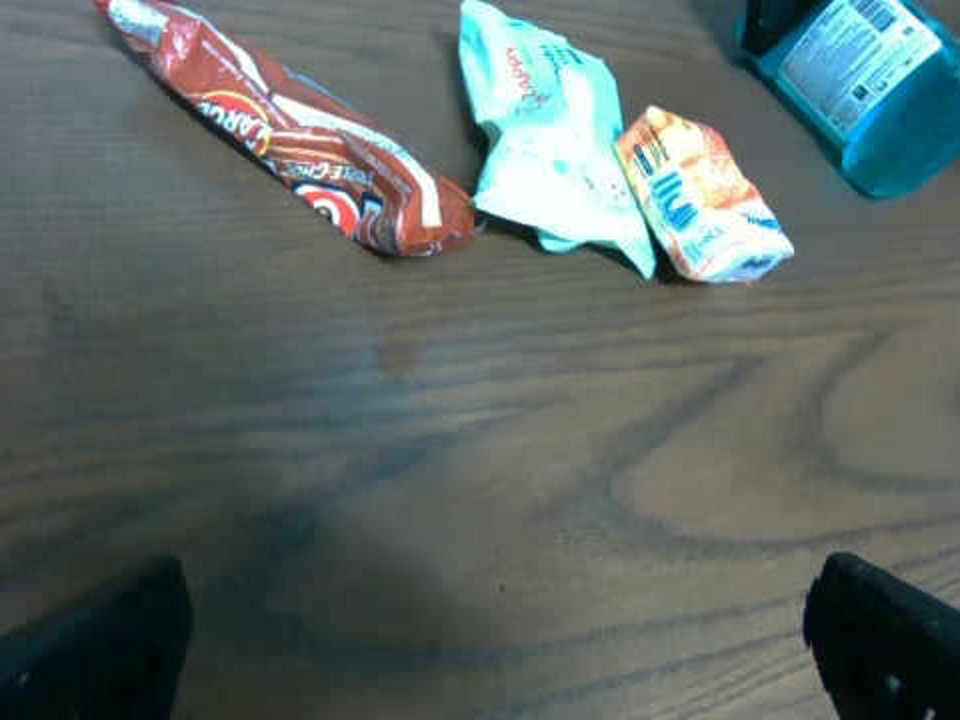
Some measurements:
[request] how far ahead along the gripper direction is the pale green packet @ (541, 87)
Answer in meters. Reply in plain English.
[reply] The approach depth from the fingertips to the pale green packet @ (541, 87) is about 0.220 m.
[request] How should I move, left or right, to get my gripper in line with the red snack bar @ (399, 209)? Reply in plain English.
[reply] For alignment with the red snack bar @ (399, 209), the direction of travel is left.
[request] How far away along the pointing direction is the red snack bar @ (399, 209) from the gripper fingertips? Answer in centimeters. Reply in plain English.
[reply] For the fingertips to be even with the red snack bar @ (399, 209), the arm must advance 14.6 cm.
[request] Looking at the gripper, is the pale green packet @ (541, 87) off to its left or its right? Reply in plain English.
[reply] Aligning the TCP with the pale green packet @ (541, 87) requires a shift to the right.
